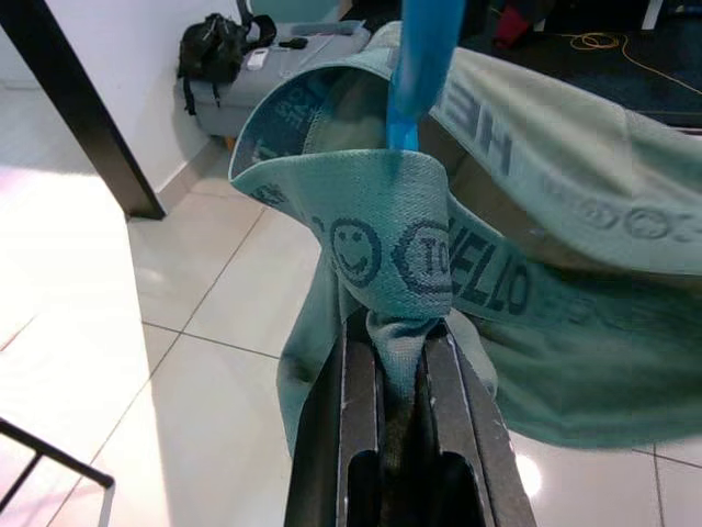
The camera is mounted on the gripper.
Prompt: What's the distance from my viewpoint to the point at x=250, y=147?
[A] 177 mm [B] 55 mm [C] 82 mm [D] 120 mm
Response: [D]

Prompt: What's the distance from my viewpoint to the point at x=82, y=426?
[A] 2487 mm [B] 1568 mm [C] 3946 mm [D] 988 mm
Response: [D]

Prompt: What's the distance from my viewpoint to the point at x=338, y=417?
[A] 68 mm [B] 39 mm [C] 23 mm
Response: [A]

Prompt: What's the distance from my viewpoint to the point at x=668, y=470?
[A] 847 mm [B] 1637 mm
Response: [A]

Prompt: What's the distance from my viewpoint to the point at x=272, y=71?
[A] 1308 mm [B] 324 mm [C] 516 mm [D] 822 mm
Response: [A]

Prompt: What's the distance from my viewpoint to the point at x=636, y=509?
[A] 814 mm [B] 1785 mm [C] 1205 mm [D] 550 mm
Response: [A]

